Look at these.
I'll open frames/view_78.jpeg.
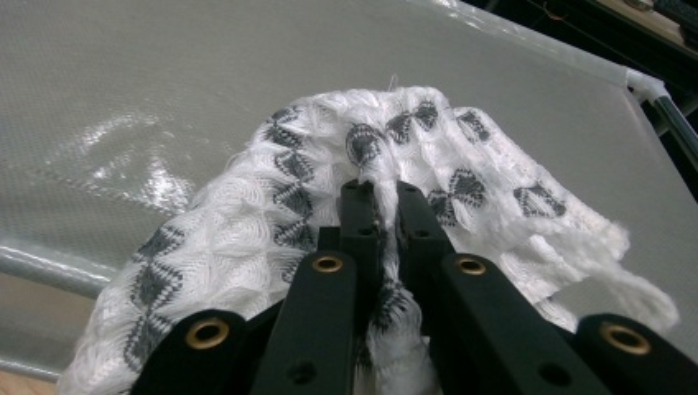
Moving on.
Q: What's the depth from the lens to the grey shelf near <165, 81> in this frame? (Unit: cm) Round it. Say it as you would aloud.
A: thirty-nine centimetres
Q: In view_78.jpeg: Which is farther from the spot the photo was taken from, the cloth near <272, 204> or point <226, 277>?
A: the cloth near <272, 204>
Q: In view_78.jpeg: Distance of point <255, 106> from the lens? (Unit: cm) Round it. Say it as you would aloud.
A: forty-one centimetres
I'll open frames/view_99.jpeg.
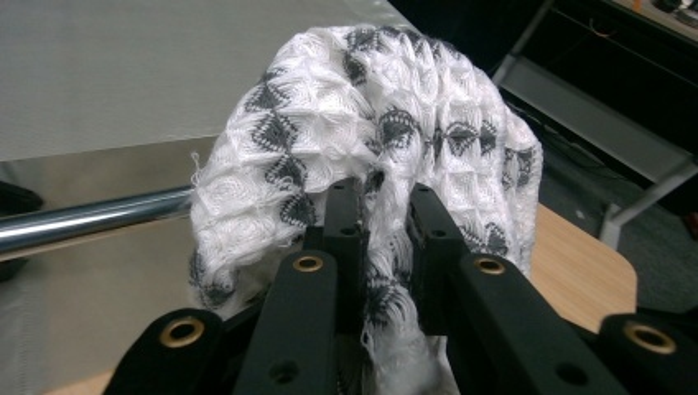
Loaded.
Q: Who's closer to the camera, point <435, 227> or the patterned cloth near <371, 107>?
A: point <435, 227>
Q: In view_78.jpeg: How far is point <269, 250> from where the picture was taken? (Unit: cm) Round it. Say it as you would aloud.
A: eleven centimetres
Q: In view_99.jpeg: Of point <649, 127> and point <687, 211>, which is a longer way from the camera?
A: point <687, 211>
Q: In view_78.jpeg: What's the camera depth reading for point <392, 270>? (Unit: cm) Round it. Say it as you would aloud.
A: nine centimetres
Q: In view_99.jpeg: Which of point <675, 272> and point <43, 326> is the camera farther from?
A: point <675, 272>
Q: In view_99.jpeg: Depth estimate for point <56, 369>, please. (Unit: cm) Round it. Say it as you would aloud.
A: twenty-two centimetres
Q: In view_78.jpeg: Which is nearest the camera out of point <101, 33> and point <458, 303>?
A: point <458, 303>
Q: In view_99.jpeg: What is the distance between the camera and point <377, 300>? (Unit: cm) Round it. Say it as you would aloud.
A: eight centimetres
